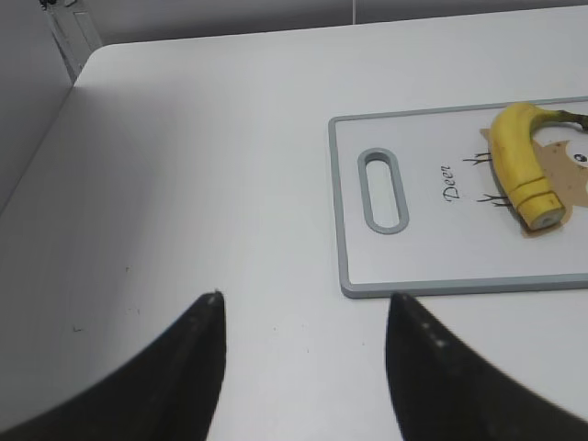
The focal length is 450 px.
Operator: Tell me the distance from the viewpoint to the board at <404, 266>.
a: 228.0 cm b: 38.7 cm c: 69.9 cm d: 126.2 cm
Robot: b
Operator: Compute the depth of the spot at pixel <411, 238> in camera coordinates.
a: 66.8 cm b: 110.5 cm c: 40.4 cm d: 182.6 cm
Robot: c
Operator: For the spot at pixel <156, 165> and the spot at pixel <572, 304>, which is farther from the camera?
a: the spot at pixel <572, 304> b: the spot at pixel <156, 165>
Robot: b
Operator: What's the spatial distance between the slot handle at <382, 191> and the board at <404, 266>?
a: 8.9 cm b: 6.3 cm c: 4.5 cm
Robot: a
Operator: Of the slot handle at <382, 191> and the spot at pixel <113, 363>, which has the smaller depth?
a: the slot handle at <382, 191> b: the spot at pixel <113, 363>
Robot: b
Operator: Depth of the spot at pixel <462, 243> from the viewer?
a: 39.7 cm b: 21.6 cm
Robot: a
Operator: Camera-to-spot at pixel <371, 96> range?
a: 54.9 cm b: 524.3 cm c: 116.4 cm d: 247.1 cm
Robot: a
